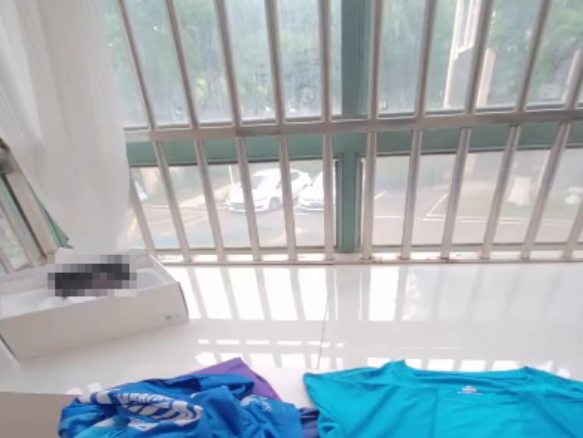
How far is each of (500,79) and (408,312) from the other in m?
0.73

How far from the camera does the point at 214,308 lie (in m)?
1.42

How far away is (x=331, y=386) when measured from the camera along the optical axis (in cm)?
55.2

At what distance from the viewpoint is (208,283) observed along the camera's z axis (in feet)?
4.53

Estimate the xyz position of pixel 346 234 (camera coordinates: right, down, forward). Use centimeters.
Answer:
(14.4, 5.7, 127.9)

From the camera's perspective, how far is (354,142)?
120.9cm

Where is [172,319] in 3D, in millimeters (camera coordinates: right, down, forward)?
(-257, 274, 952)

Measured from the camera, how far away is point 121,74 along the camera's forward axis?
1145mm

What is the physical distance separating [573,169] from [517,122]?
0.18 m

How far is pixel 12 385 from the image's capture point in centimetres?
74.7

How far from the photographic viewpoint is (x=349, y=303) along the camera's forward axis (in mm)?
1346

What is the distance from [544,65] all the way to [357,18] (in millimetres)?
378

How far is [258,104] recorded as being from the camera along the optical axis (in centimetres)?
119.2

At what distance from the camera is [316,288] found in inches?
52.49

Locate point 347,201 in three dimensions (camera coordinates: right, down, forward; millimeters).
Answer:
(141, -48, 1251)
